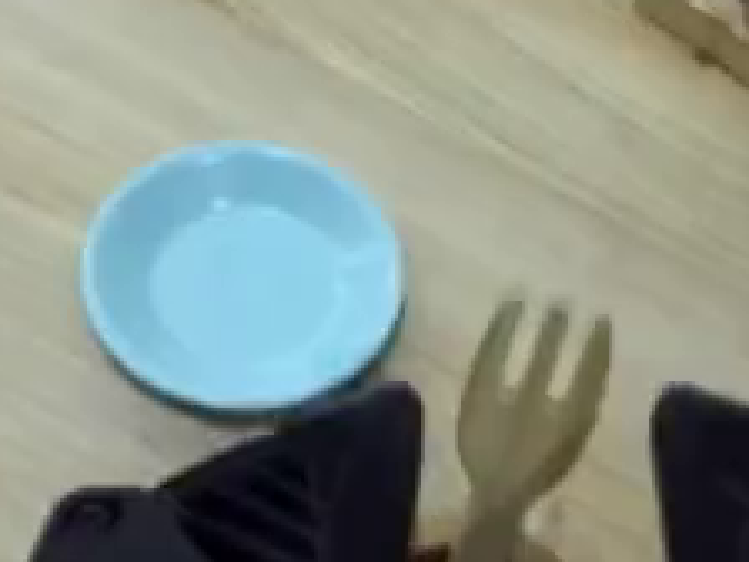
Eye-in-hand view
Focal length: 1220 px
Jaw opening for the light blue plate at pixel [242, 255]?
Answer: 7.8 centimetres.
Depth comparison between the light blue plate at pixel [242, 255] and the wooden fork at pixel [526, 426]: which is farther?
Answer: The light blue plate.
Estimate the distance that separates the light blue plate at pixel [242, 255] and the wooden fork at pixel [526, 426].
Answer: 12.5 centimetres.
